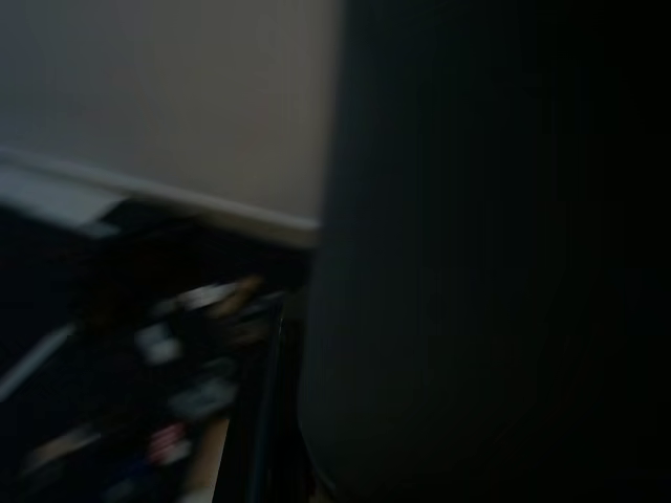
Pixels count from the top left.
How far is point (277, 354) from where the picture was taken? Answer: around 81 millimeters
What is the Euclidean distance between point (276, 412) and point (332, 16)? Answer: around 784 millimeters
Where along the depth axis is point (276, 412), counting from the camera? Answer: around 70 millimeters
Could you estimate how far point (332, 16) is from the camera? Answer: around 725 millimeters
